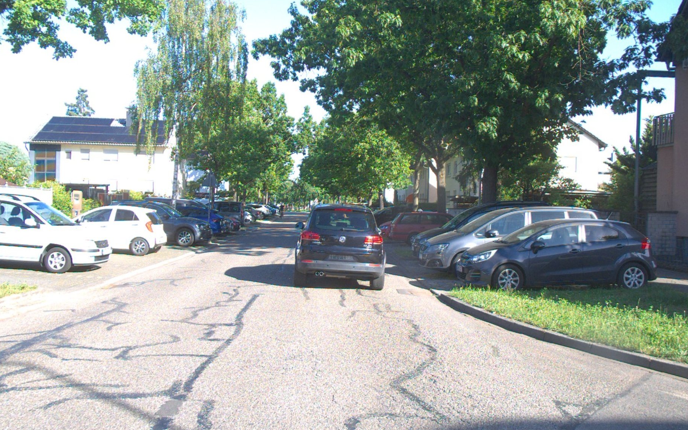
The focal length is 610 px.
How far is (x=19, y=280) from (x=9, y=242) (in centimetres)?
106

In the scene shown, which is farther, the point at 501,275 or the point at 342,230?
the point at 501,275

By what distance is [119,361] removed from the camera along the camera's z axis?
622cm

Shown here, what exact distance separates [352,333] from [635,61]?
506 inches

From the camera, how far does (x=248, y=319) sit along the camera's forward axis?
857cm

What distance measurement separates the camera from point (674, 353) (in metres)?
6.79

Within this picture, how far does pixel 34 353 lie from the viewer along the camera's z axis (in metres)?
6.62

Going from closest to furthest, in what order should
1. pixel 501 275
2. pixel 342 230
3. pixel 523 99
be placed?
pixel 342 230 < pixel 501 275 < pixel 523 99

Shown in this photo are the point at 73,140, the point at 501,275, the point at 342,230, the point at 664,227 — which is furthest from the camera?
the point at 73,140

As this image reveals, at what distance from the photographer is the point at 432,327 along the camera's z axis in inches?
328

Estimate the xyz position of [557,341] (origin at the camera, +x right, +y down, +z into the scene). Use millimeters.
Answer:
(2788, 1580, 7993)

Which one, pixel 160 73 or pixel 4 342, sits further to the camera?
pixel 160 73

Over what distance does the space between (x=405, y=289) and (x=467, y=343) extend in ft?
19.0

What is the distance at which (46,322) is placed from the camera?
28.1 feet

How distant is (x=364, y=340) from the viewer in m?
7.36

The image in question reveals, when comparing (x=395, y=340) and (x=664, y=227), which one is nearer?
(x=395, y=340)

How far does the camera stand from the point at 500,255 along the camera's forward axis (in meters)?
12.4

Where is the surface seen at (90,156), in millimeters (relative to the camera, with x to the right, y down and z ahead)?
(-23186, -5093, 55836)

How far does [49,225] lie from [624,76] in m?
14.5

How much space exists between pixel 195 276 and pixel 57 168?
155 ft

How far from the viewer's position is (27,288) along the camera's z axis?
10636 mm

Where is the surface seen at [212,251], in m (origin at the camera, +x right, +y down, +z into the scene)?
(-5.02, 1.33, 23.38)

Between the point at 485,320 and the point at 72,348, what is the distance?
19.1ft
